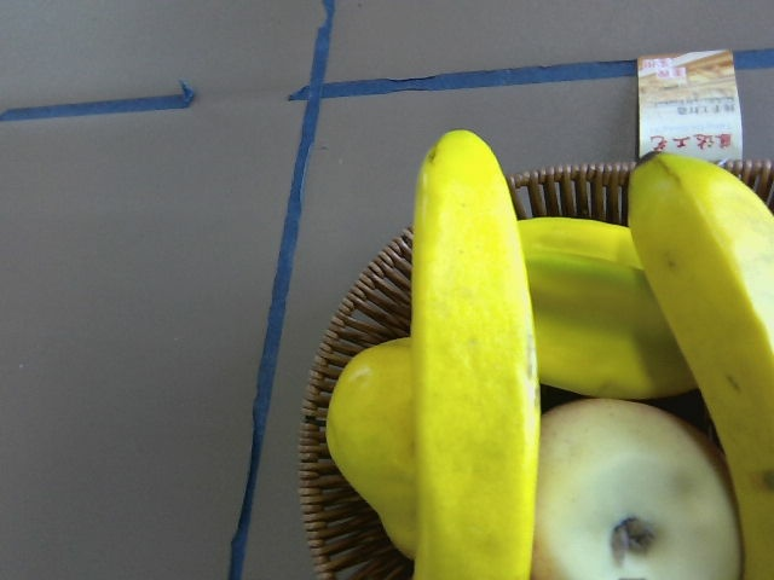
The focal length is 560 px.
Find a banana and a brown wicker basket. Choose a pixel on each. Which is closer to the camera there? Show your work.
Banana: pixel (477, 389), depth ≈ 16.1 cm
Brown wicker basket: pixel (351, 546), depth ≈ 23.8 cm
Compare the depths: 16.1 < 23.8
Closer to the camera: banana
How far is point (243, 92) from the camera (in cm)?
35.7
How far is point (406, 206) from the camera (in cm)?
30.4
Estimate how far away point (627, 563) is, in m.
0.17
